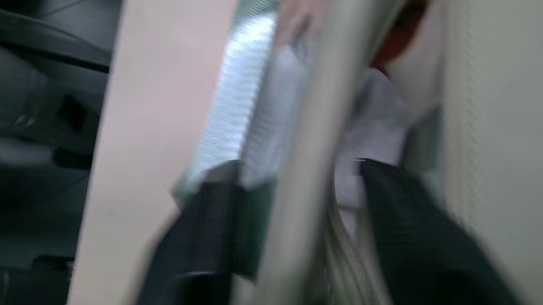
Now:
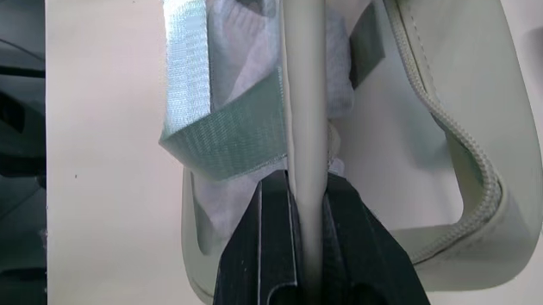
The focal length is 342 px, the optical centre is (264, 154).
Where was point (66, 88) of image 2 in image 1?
[118, 129]
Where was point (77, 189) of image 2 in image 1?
[109, 236]
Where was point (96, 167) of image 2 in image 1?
[131, 215]
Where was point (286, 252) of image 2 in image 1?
on the gripper
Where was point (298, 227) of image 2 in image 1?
on the gripper
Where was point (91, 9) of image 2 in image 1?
[156, 51]
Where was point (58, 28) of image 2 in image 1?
[121, 68]
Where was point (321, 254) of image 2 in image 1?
on the gripper
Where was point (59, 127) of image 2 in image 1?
[104, 168]
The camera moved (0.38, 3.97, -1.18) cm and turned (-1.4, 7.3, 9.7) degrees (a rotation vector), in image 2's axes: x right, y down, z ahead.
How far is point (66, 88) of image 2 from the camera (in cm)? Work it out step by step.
Same point in image 1: (118, 129)
Lens distortion: small
Corrected for the turn = (118, 129) rotated by (1.4, -7.3, -9.7) degrees = (60, 149)
Disparity in y = 149 − 88 = 61 px
Pixels from centre = 149 − 154 = -5 px
Depth = (focal length × move down − pixels from centre × move ahead) / disparity = (342 × 3.97 − (-5) × (-1.18)) / 61 = (1357.74 − 5.9) / 61 = 1351.84 / 61 = 22.2 cm
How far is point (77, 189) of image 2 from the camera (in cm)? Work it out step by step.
Same point in image 1: (109, 236)
Lens distortion: small
Corrected for the turn = (109, 236) rotated by (1.4, -7.3, -9.7) degrees = (71, 263)
Disparity in y = 263 − 189 = 74 px
Pixels from centre = 263 − 154 = 109 px
Depth = (focal length × move down − pixels from centre × move ahead) / disparity = (342 × 3.97 − 109 × (-1.18)) / 74 = (1357.74 − (-128.62)) / 74 = 1486.36 / 74 = 20.1 cm
